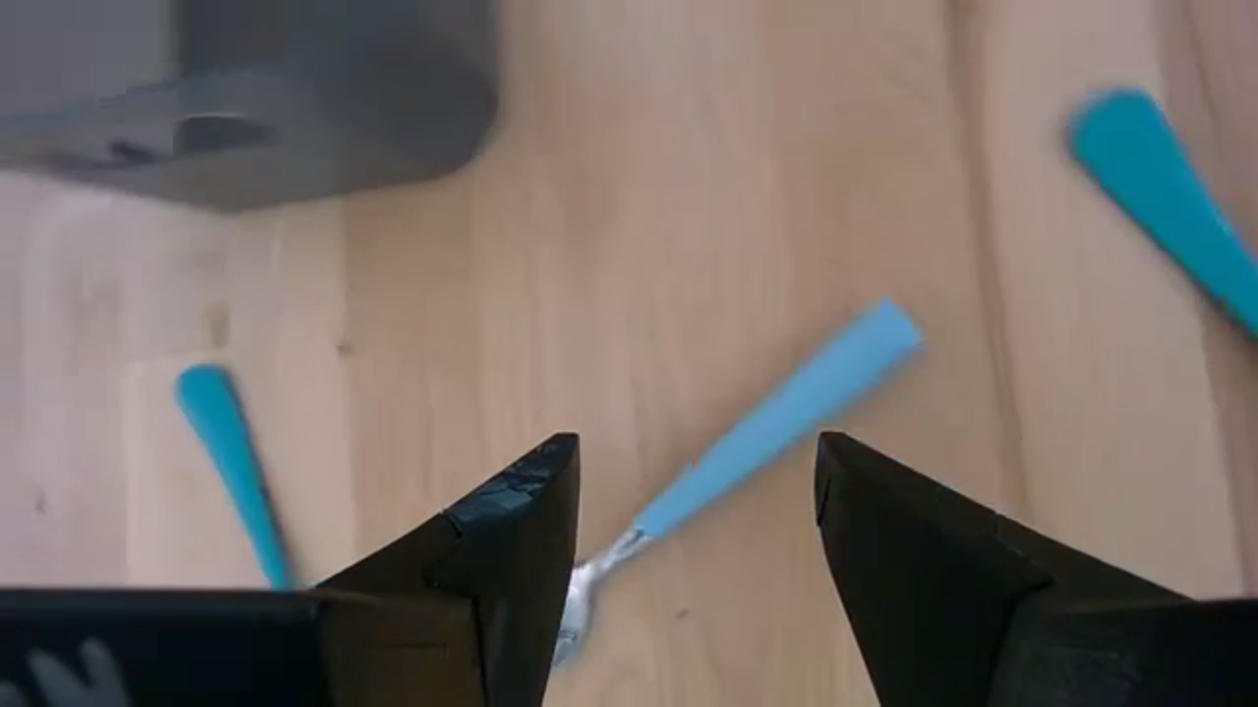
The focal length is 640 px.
Operator: To back away from the light-blue handle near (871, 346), should the gripper move toward the left or right side of the image?
Robot: Left
Operator: Compared with panning left, does panning the camera right carry less or more chance of the grey bin near (221, 105) blocking the middle of the view?
Robot: Less
